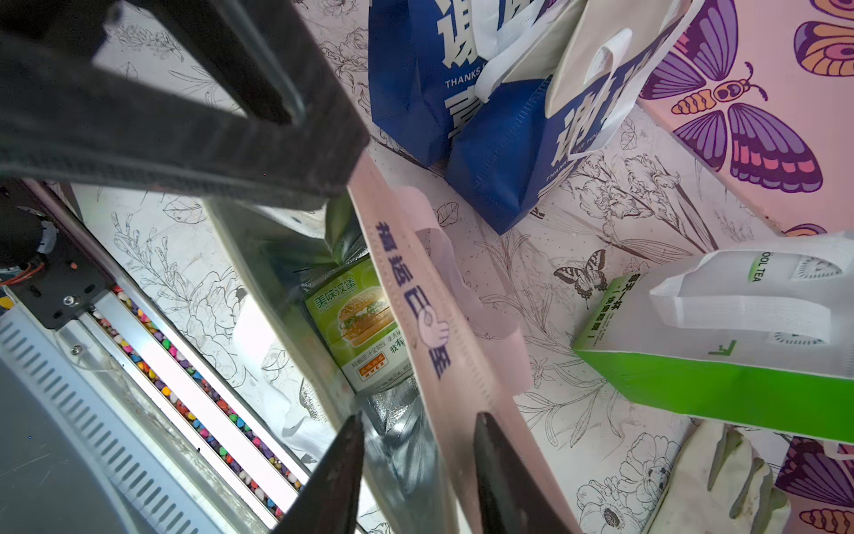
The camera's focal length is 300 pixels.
Query: What's the depth of the bag at (739, 353) in this frame? Answer in a sentence.
Result: The distance between the lens and the bag at (739, 353) is 223 millimetres.
Query: What left-right shift would put the TCP in line with the bag at (739, 353)? Answer in a sentence.
Result: The lateral shift required before the jaws line up with the bag at (739, 353) is 237 millimetres right.
